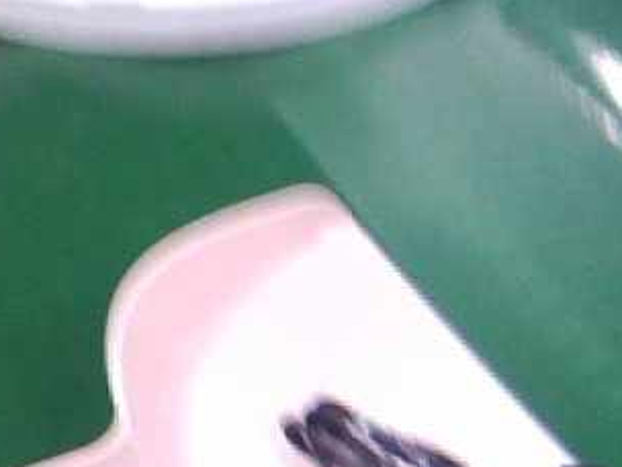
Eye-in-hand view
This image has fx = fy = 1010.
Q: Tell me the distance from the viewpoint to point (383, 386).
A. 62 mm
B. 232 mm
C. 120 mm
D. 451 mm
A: D
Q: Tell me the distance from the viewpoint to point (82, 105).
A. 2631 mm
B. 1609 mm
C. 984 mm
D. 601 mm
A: D
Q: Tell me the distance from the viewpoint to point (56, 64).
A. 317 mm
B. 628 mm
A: B
